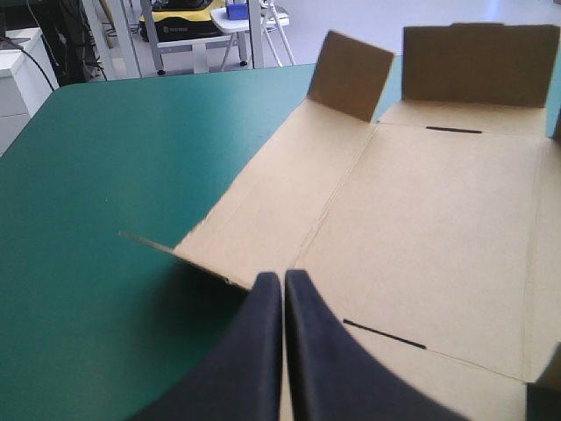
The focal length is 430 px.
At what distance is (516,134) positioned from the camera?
1.344 feet

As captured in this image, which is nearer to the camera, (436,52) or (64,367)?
(64,367)

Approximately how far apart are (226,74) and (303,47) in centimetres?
220.6

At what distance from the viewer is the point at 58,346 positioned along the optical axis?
327mm

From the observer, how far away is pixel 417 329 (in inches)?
10.62

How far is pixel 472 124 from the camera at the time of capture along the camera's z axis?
0.43 m

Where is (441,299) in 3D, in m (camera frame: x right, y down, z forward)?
(0.108, 0.073, 0.286)

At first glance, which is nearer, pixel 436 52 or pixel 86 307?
pixel 86 307

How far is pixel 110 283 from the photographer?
374 millimetres

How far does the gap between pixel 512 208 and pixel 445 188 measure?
52 mm

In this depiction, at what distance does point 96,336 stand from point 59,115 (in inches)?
16.78

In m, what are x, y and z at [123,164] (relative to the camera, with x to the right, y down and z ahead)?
(-0.187, -0.030, 0.527)

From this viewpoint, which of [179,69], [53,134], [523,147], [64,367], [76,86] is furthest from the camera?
[179,69]

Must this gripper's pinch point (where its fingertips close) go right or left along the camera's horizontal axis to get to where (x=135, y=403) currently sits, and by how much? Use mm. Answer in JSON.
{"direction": "left", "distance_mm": 95}

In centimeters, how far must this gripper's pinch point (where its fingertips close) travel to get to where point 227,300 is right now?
24.2

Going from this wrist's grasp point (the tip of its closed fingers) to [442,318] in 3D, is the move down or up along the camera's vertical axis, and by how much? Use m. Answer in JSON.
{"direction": "down", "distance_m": 0.051}

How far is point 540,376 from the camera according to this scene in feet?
0.80

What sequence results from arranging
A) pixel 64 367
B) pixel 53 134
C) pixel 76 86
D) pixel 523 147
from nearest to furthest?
pixel 64 367 < pixel 523 147 < pixel 53 134 < pixel 76 86

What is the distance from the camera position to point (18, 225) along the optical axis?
1.459 ft

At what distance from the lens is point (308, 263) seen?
0.33m

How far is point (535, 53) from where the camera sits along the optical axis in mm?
413

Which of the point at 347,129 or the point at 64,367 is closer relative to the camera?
the point at 64,367

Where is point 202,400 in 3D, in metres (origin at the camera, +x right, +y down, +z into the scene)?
(-0.011, 0.031, 0.063)

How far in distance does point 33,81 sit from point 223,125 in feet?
4.50

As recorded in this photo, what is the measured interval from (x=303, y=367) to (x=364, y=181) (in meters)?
0.33

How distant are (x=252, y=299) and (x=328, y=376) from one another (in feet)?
0.11

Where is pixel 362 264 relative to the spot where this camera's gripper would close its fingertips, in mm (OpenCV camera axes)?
(62, 25, 203)
